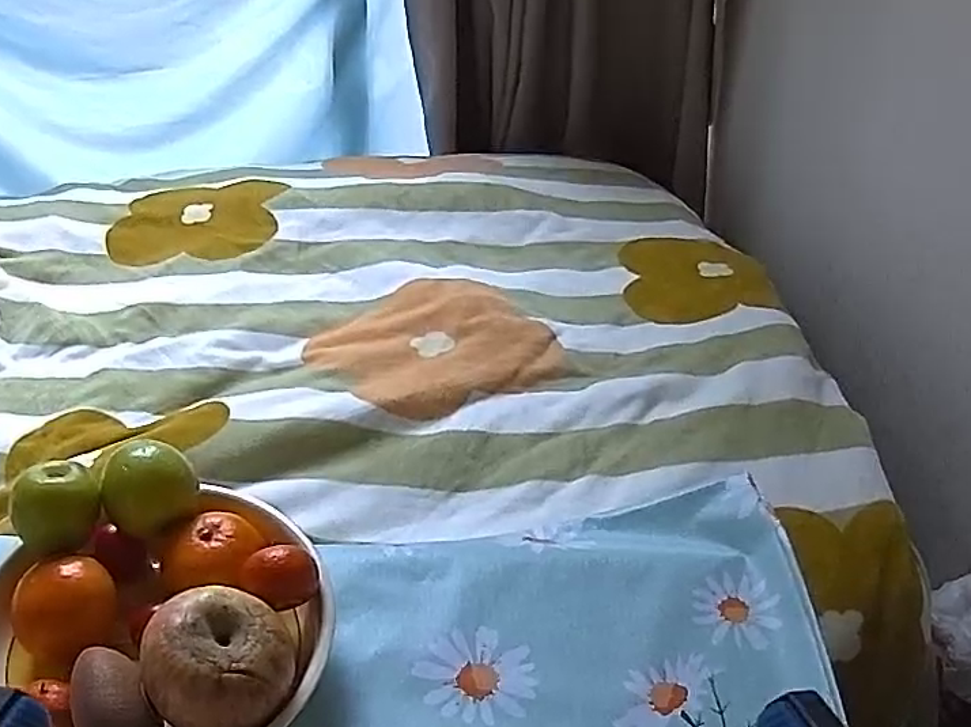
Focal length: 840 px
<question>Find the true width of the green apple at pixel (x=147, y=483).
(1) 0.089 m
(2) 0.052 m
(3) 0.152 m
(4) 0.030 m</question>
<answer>2</answer>
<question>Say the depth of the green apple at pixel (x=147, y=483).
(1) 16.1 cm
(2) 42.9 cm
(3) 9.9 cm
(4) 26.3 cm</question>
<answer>2</answer>
